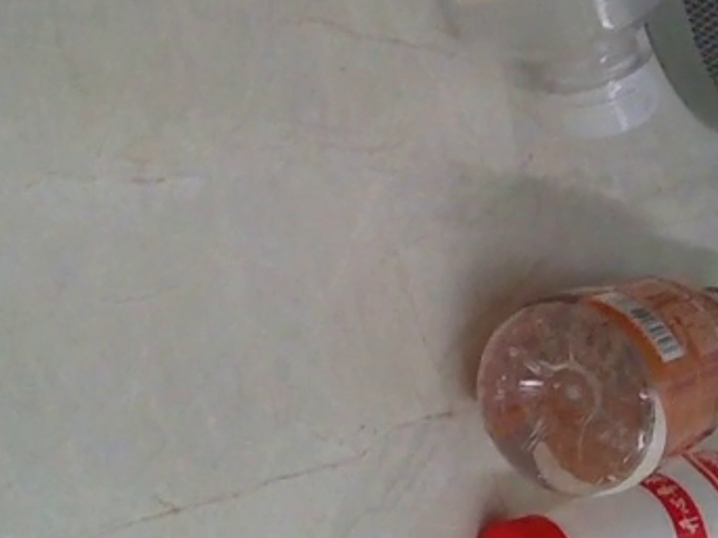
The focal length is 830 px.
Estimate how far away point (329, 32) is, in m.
0.217
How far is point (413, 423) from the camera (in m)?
0.249
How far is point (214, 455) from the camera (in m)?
0.204
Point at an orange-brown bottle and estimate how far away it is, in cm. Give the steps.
Pixel: (608, 382)
Endpoints: (607, 288), (652, 469)
Apparent size = √((652 - 607)² + (469 - 288)²) = 187 px
True size ≈ 5.1 cm
Depth = focal length × true size / apparent size = 830 × 5.1 / 187 = 22.6 cm
